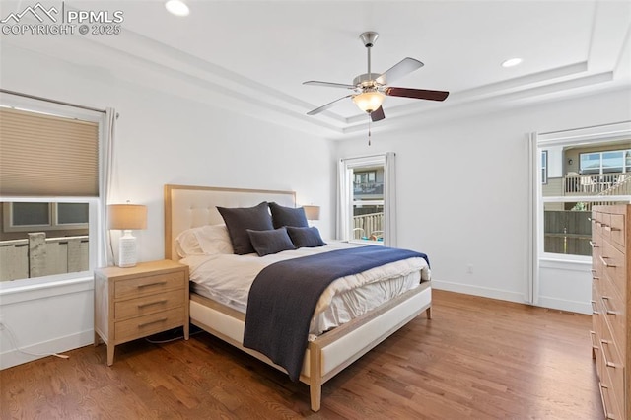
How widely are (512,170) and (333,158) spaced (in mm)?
2912

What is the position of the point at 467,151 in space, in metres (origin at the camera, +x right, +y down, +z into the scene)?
(2.19, -0.84, 4.25)

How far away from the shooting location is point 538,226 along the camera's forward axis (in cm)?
381

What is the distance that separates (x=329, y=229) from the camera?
564 centimetres

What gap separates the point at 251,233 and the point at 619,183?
4221 mm

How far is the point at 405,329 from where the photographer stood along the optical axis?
3.04 meters

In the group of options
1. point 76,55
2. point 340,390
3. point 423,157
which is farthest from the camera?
point 423,157

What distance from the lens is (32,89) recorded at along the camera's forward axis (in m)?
2.44

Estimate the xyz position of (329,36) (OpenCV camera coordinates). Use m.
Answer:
(0.12, -1.45, 2.47)

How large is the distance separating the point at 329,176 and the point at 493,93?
2890 mm

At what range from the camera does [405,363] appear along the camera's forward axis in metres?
2.38

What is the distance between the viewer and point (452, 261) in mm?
4410

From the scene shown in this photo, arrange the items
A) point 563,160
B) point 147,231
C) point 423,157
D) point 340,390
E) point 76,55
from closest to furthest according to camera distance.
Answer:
1. point 340,390
2. point 76,55
3. point 147,231
4. point 563,160
5. point 423,157

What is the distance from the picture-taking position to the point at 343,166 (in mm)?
5582

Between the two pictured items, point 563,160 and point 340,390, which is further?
point 563,160

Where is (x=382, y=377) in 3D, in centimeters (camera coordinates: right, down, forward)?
(49, 124, 219)

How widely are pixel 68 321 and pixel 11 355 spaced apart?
385mm

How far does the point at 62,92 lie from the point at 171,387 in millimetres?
2624

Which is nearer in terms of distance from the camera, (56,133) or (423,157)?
(56,133)

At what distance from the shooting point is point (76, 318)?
2.64m

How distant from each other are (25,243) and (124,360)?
1322 millimetres

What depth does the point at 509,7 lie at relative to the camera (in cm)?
211

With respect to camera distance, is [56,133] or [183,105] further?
[183,105]
